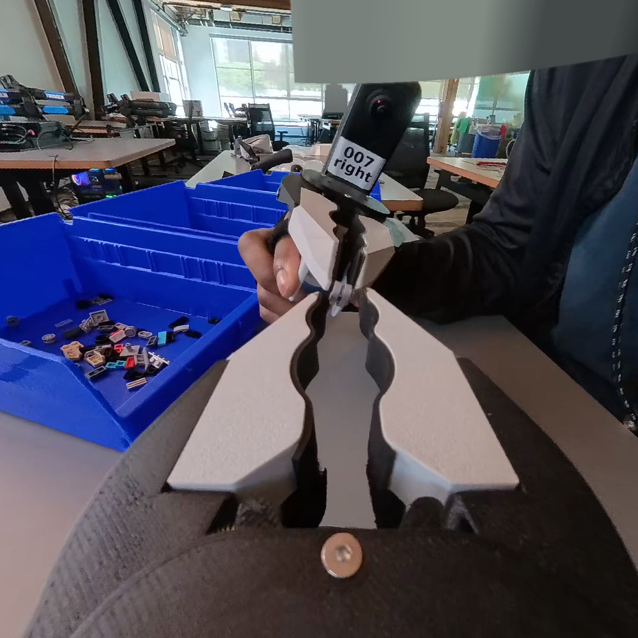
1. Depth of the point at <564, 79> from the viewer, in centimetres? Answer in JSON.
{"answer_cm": 28.7}
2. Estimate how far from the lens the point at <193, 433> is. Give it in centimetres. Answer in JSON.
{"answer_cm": 7.5}
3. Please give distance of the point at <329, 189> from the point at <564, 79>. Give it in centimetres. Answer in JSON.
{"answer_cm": 24.7}
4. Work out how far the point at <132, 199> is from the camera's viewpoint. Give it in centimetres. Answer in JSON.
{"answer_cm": 51.7}
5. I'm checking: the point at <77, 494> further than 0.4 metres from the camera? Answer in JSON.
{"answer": false}
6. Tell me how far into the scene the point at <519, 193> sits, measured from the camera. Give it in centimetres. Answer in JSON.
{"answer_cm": 35.6}
